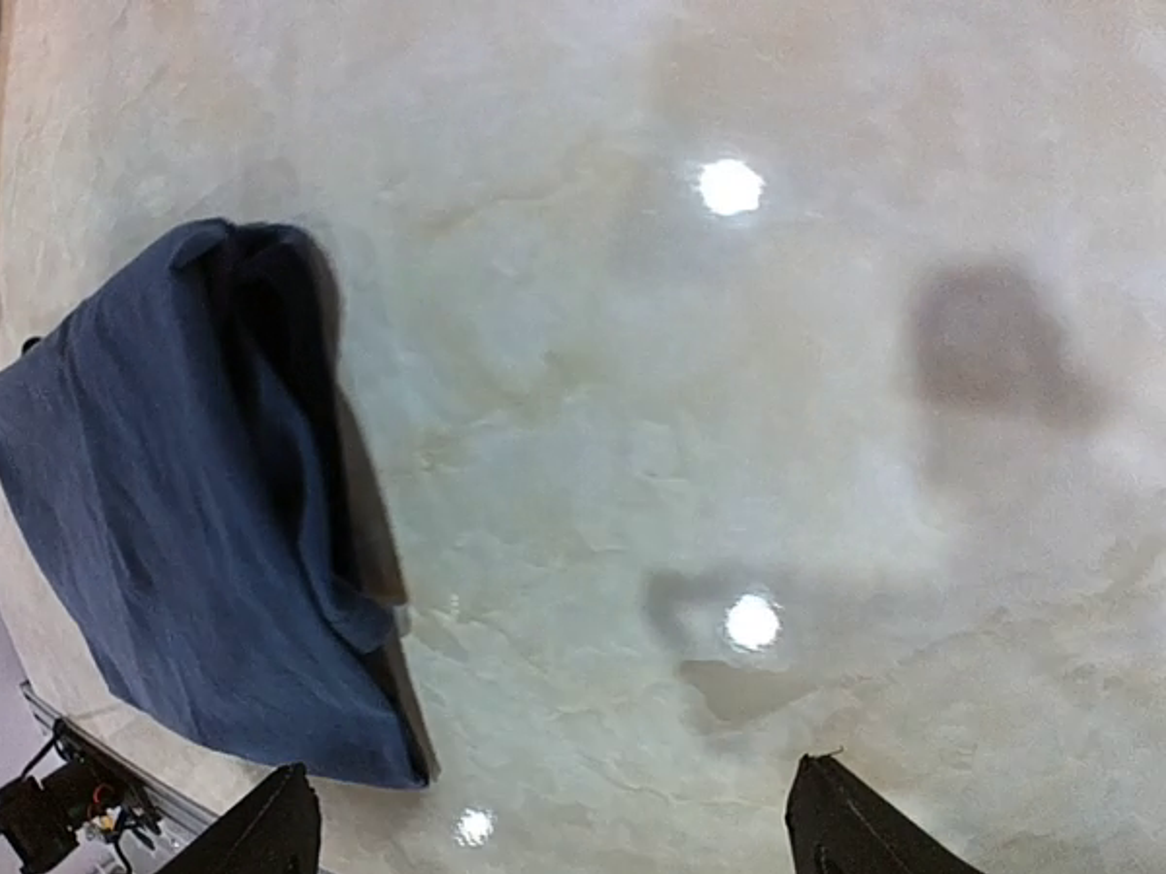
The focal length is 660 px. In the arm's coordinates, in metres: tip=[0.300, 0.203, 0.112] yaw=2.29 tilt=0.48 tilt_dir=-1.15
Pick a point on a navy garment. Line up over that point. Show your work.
Navy garment: pixel (162, 445)
Where the gripper would land: (714, 552)
Gap right in the image ~ -0.196 m
Gap up in the image ~ 0.022 m
Image right, in the arm's axes = (cos(yaw), sin(yaw)) = (cos(2.29), sin(2.29)) = (-0.659, 0.752)
Image up, in the arm's axes = (-sin(yaw), cos(yaw)) = (-0.752, -0.659)
Move = gap right * image right + gap up * image up = -0.196 * (-0.659, 0.752) + 0.022 * (-0.752, -0.659) = (0.113, -0.162) m
Goal = tip + move = (0.300, 0.203) + (0.113, -0.162) = (0.413, 0.041) m
Distance to move = sqrt(0.113**2 + (-0.162)**2) = 0.198 m
Lined up already (within 0.02 m)? 0.198 >= 0.02, so no
